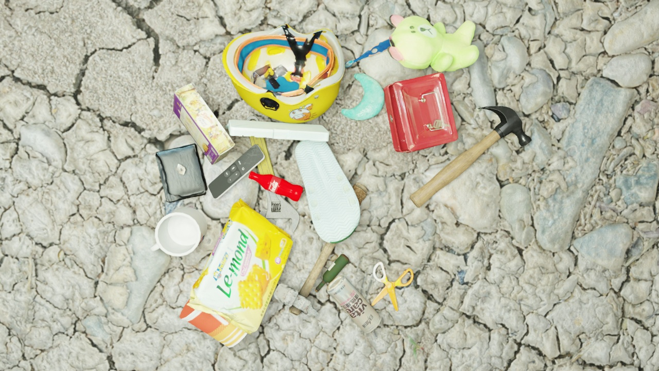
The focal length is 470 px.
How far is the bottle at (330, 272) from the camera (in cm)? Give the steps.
Opposite edges: (346, 256), (315, 290)
Actual span ≈ 10.6 cm
Span in the image = √((346 - 315)² + (290 - 256)²) = 46 px
Distance = focal length · actual span / span in the image = 470 · 10.6 / 46 = 108.3 cm
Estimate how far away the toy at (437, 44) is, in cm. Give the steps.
Opposite edges: (389, 41), (478, 49)
Actual span ≈ 19.2 cm
Span in the image = √((478 - 389)² + (49 - 41)²) = 89 px
Distance = focal length · actual span / span in the image = 470 · 19.2 / 89 = 101.4 cm
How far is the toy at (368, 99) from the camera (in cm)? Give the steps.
Opposite edges: (370, 76), (355, 120)
Actual span ≈ 10.2 cm
Span in the image = √((370 - 355)² + (120 - 76)²) = 46 px
Distance = focal length · actual span / span in the image = 470 · 10.2 / 46 = 104.2 cm
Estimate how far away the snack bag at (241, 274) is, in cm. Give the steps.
Opposite edges: (246, 203), (194, 309)
Actual span ≈ 24.3 cm
Span in the image = √((246 - 194)² + (309 - 203)²) = 118 px
Distance = focal length · actual span / span in the image = 470 · 24.3 / 118 = 96.8 cm
